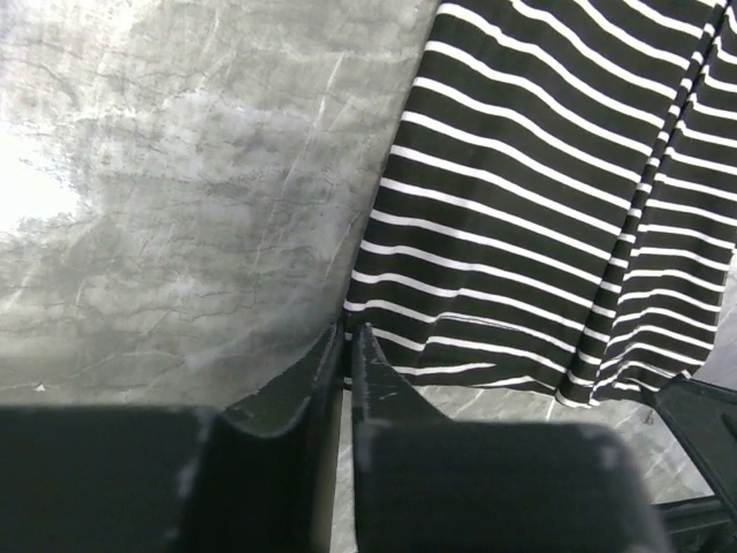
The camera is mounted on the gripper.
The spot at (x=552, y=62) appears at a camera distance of 5.6 inches.
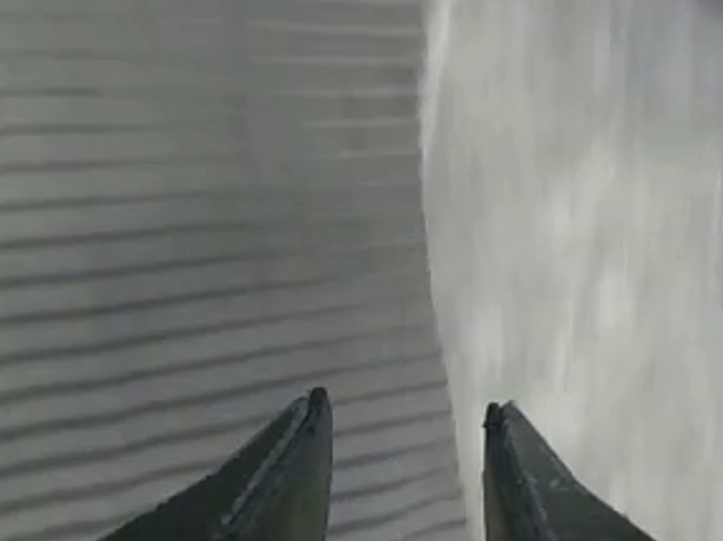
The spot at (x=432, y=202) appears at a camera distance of 12.4 inches.
